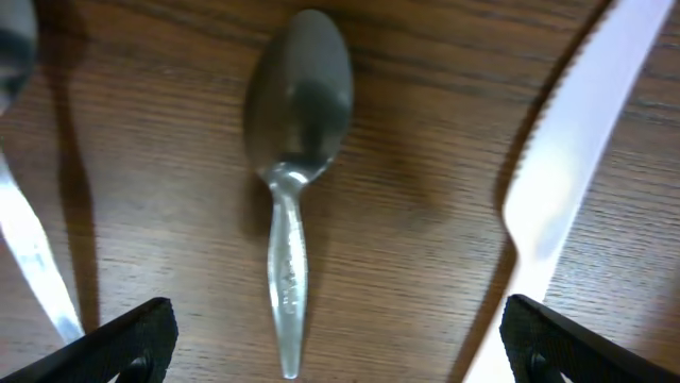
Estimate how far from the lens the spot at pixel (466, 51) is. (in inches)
3.6in.
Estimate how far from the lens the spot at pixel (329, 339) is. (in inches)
5.2in.
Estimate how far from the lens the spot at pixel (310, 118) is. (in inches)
3.5in.
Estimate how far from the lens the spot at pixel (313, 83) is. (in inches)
3.4in.
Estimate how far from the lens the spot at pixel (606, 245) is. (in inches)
4.5in.
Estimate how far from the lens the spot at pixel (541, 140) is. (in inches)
3.8in.
